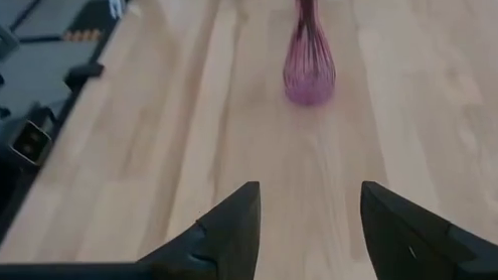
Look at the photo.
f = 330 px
What's the spacing between the jaw tips and the pink vase at 309,51? Answer: 11.7 inches
